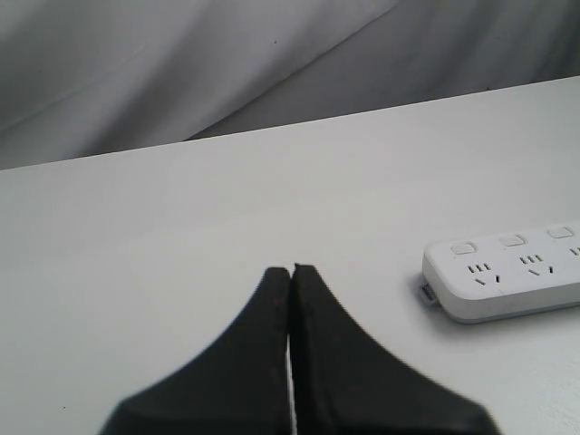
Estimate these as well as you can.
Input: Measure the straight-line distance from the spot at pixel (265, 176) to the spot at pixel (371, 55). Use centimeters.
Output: About 49.1 centimeters apart.
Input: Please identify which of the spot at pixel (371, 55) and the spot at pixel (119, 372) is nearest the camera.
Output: The spot at pixel (119, 372) is the nearer one.
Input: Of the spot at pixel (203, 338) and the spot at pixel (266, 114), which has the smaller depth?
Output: The spot at pixel (203, 338) is in front.
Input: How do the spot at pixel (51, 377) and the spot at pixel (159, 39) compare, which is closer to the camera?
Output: Closer: the spot at pixel (51, 377)
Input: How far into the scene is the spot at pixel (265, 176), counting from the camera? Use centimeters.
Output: About 55.8 centimeters.
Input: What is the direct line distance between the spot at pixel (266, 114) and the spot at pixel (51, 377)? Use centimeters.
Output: The distance is about 67.4 centimeters.
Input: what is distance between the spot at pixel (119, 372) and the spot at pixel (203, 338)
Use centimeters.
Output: Straight line: 6.4 centimeters.
